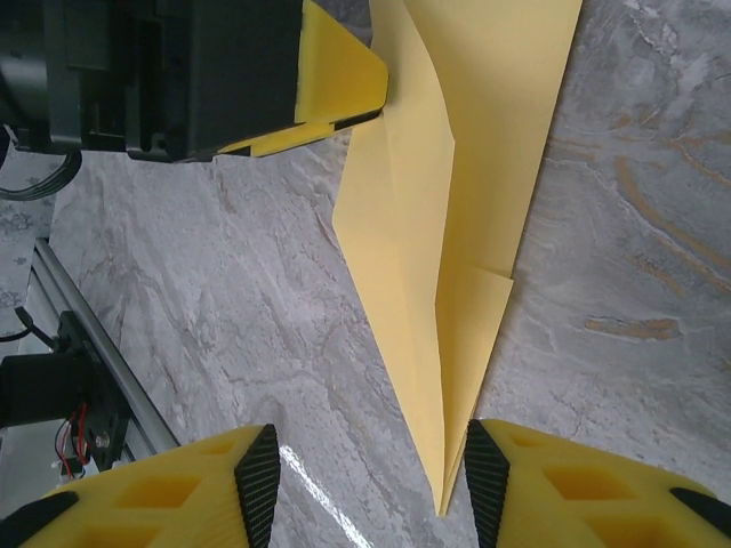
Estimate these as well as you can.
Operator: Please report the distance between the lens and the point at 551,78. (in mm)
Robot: 146 mm
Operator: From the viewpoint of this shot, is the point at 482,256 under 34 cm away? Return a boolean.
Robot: true
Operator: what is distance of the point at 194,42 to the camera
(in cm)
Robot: 12.5 cm
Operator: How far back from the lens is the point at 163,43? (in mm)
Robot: 128 mm
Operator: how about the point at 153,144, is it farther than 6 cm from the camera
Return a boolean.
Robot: true
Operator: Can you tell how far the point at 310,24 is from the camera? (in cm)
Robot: 13.1 cm
